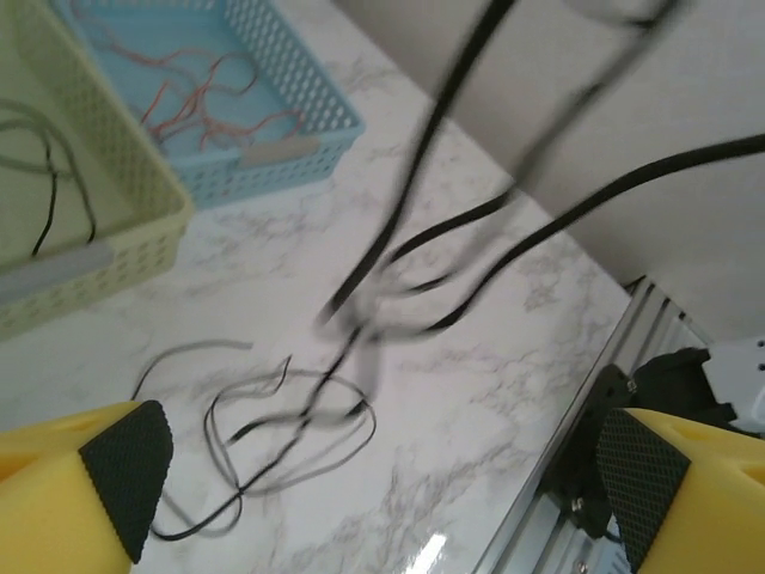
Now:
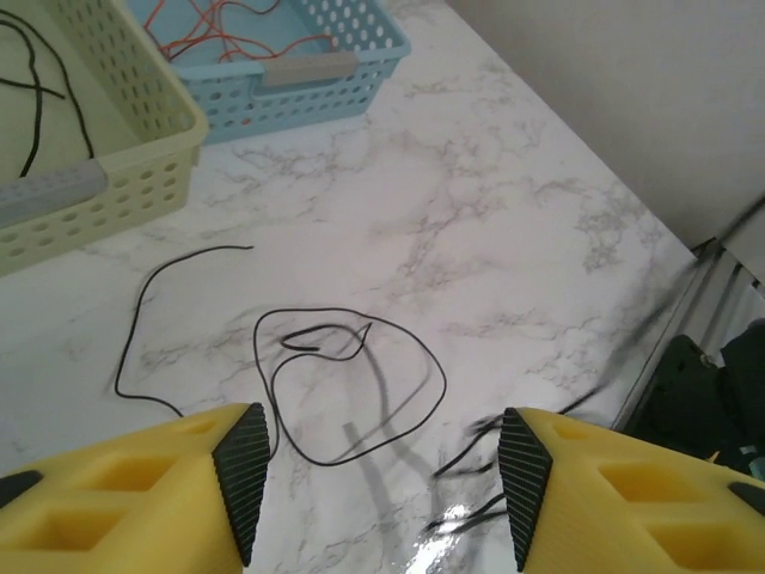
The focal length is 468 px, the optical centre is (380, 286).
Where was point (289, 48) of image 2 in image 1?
[263, 123]
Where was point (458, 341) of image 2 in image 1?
[409, 376]
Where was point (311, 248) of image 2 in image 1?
[281, 299]
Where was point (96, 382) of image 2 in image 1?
hidden
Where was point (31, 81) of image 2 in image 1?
[44, 166]
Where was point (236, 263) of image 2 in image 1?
[216, 315]
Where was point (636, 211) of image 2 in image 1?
[573, 254]
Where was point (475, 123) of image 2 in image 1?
[427, 182]
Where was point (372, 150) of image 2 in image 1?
[335, 210]
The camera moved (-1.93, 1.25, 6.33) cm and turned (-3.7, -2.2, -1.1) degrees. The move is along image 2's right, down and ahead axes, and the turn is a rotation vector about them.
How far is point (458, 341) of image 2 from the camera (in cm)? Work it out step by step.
Same point in image 1: (409, 376)
Lens distortion: small
With the camera's turn undone = (409, 376) rotated by (3.7, 2.2, 1.1) degrees = (425, 346)
Disparity in x = 425 - 458 = -33 px
Pixels from centre = 425 - 380 = 45 px
Depth = (focal length * move right - pixels from centre * move ahead) / disparity = (468 * (-1.93) - 45 * 6.33) / (-33) = (-903.24 - 284.85) / (-33) = -1188.09 / (-33) = 36.0 cm
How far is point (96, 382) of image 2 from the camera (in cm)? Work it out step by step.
Same point in image 1: hidden, so can't triangulate
Depth by eye: about 26.0 cm
